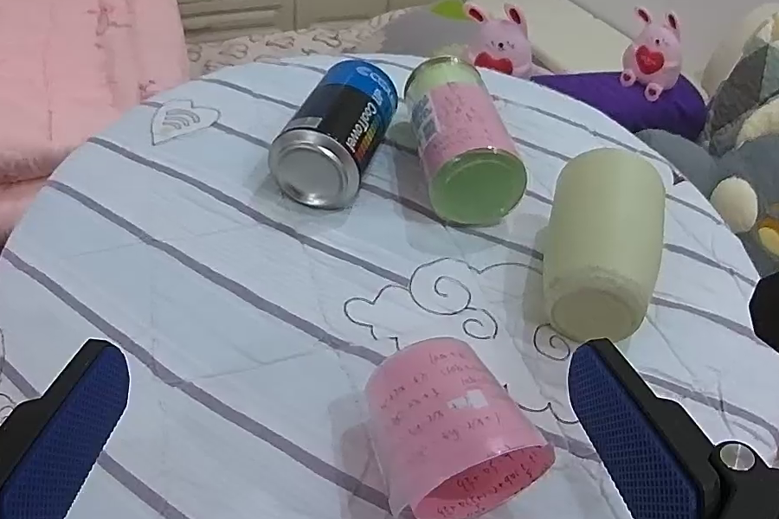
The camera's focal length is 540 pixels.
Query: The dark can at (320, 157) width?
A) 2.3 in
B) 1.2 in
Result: A
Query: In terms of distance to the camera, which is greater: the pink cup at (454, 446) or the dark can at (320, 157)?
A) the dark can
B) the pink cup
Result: A
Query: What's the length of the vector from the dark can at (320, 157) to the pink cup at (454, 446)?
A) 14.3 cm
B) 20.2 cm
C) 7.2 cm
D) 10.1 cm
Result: B
